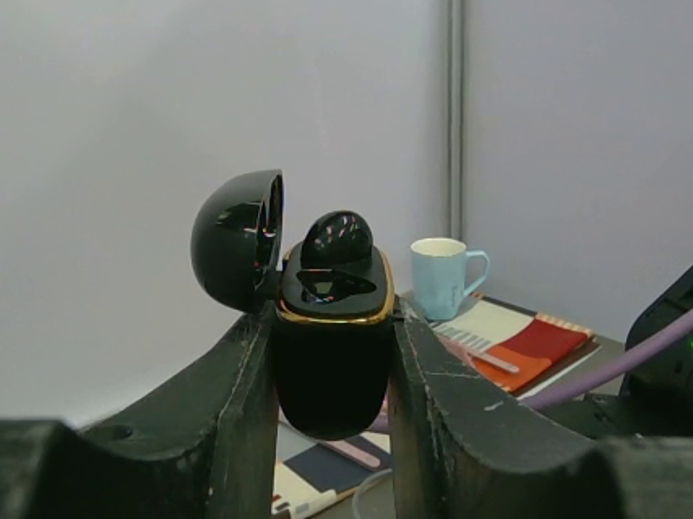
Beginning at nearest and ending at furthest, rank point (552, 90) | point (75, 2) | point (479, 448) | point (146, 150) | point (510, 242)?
1. point (479, 448)
2. point (75, 2)
3. point (146, 150)
4. point (552, 90)
5. point (510, 242)

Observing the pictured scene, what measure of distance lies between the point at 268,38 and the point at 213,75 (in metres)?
0.098

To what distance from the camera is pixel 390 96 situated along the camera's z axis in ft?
3.267

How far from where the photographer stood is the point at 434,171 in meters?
1.100

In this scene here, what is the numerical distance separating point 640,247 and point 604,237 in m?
0.054

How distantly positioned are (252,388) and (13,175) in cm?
67.4

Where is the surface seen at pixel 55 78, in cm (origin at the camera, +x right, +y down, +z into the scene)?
(-31.6, -19.6, 66.9)

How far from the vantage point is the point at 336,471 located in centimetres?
65.5

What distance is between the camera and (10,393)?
2.343 ft

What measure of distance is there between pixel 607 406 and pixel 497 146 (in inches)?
30.10

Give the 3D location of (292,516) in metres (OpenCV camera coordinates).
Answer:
(-0.049, 0.234, 0.584)

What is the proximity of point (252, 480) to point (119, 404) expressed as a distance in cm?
77.9

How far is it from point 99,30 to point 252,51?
202mm

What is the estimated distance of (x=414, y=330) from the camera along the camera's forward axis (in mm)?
124

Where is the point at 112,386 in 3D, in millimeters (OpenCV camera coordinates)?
(-294, 160, 794)

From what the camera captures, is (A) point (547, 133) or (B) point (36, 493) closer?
(B) point (36, 493)

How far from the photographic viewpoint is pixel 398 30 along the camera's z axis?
0.978 meters

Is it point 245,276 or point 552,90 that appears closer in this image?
point 245,276

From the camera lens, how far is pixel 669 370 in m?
0.308

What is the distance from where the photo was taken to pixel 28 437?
0.114ft

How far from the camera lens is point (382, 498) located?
2.002 ft

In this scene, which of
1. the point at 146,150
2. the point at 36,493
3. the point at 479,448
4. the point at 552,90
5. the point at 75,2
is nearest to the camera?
the point at 36,493

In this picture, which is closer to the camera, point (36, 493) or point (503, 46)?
point (36, 493)
